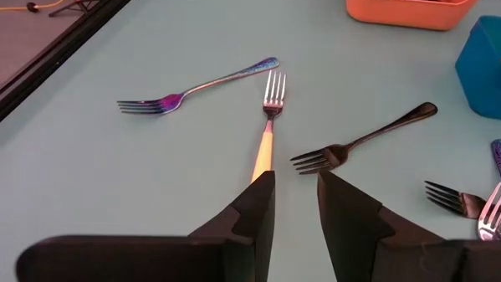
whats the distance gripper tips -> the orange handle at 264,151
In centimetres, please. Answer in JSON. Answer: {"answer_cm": 16.6}
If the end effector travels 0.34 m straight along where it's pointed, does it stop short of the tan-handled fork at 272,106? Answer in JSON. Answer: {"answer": false}
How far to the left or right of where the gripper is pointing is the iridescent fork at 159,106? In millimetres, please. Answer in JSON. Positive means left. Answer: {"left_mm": 138}
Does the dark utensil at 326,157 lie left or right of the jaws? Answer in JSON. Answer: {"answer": "right"}
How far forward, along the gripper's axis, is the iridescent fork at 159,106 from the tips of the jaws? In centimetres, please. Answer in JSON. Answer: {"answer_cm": 20.4}
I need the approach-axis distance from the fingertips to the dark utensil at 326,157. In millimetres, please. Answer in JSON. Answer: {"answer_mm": 159}
